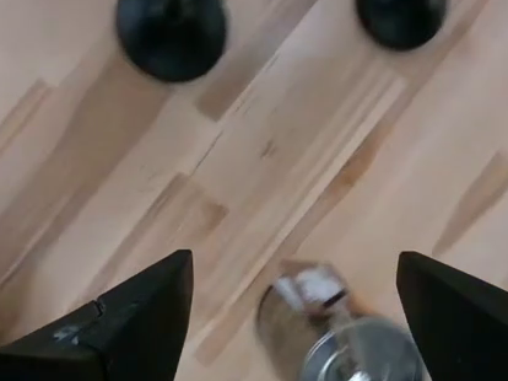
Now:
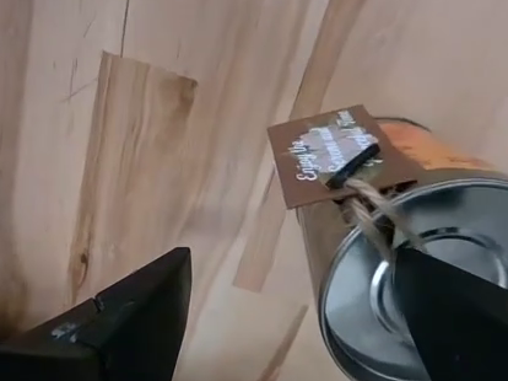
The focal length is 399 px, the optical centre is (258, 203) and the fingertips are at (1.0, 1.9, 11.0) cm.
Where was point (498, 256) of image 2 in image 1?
[386, 367]
